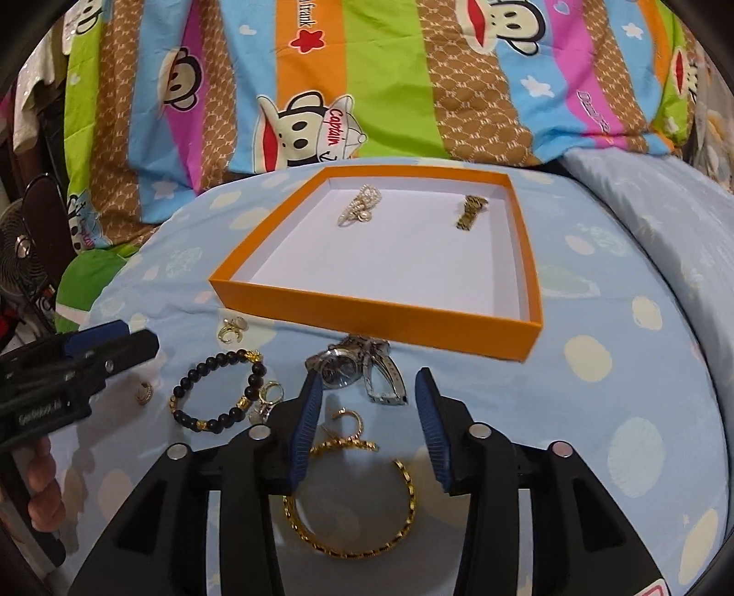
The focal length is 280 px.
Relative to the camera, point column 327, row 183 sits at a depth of 31.0 centimeters.
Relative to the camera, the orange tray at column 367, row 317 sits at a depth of 15.1 centimeters.
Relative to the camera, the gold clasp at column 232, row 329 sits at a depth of 18.6 centimeters.
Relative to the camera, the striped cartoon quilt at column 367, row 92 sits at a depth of 38.4 centimeters.
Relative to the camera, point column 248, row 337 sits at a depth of 18.0 centimeters.
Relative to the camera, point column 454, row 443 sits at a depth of 7.4 centimeters.
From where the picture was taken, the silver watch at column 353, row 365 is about 14.7 centimeters away.
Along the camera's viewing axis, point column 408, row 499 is 10.2 centimeters out.
